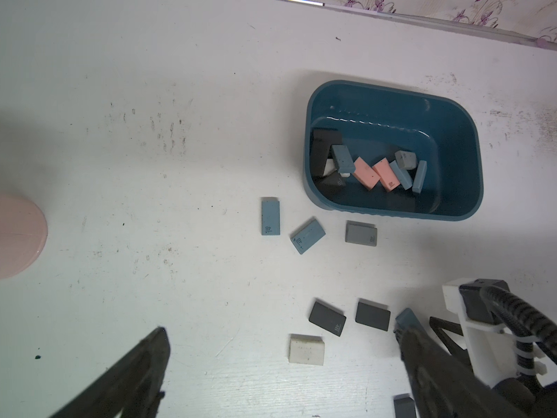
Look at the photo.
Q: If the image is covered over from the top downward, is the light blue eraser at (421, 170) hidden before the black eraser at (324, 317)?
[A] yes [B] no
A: A
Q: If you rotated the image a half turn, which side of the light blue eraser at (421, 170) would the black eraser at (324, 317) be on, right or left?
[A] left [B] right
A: B
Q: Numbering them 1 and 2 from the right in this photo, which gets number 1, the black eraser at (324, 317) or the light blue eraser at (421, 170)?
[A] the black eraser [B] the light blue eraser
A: B
